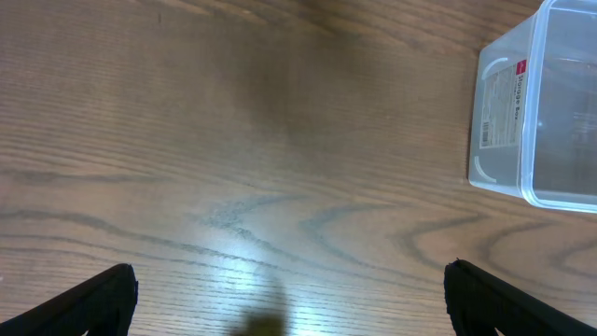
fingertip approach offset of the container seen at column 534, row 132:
0.168 m
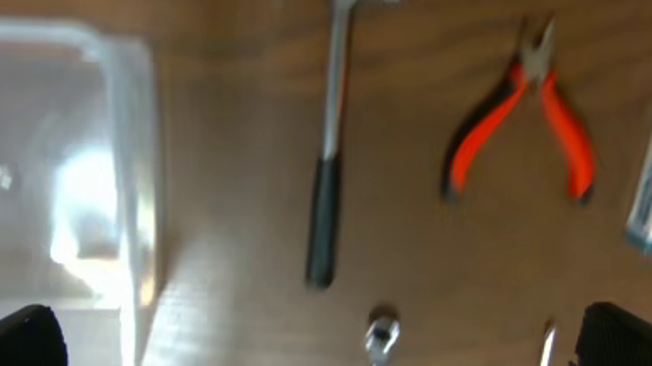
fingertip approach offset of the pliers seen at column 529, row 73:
0.214 m
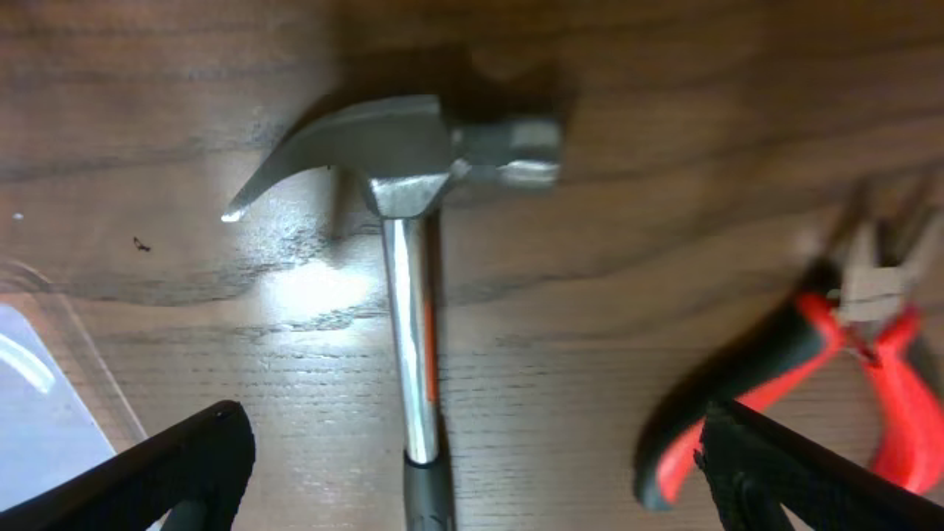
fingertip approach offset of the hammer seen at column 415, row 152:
0.017 m
